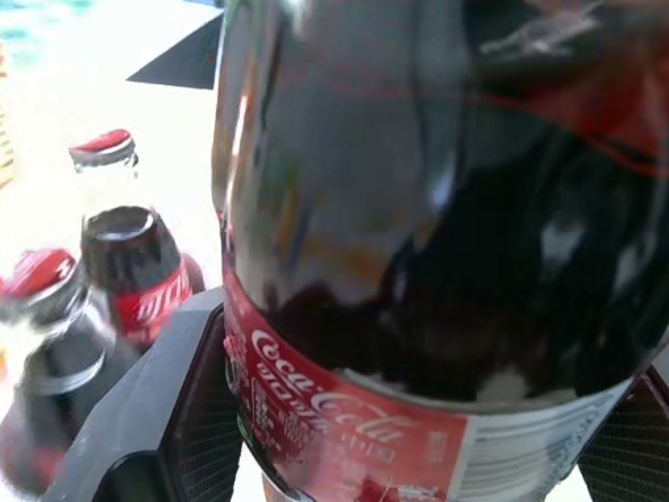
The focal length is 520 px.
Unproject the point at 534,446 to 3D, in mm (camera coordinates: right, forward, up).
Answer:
(23, 59, -23)

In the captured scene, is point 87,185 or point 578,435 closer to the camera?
point 578,435

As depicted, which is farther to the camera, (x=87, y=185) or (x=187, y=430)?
(x=87, y=185)

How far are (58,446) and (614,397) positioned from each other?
0.626 feet

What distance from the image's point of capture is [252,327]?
6.1cm

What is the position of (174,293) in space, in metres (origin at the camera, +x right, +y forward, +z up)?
(-0.078, 0.254, -0.021)

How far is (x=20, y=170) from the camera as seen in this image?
473 mm

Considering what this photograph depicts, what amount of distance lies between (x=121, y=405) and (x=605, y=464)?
66mm

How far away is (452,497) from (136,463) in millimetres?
37

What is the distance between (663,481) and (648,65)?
49mm

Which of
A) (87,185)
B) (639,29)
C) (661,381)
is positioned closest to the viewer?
(639,29)

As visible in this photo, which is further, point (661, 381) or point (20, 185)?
point (20, 185)

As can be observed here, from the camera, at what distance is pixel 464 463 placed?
0.06m

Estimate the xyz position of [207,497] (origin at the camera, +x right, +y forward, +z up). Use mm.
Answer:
(-17, 68, -32)

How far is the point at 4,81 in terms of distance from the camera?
1.376 ft

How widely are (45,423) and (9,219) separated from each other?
0.994 feet

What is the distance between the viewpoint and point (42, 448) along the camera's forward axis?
0.618 feet

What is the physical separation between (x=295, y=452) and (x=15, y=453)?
177mm

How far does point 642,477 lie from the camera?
0.07 meters

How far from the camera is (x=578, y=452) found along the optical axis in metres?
0.07

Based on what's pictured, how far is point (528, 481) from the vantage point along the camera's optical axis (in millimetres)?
64

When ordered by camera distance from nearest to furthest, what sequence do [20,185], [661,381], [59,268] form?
[661,381] < [59,268] < [20,185]

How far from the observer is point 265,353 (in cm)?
6.0
